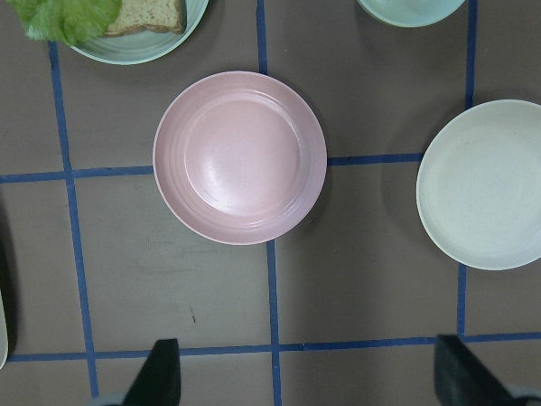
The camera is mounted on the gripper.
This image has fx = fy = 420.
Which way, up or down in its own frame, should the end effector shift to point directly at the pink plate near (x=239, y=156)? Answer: up
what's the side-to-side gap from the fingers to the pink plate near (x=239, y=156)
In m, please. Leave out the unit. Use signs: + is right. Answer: -0.051
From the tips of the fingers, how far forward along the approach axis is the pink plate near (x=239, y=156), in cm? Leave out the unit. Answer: 35.6
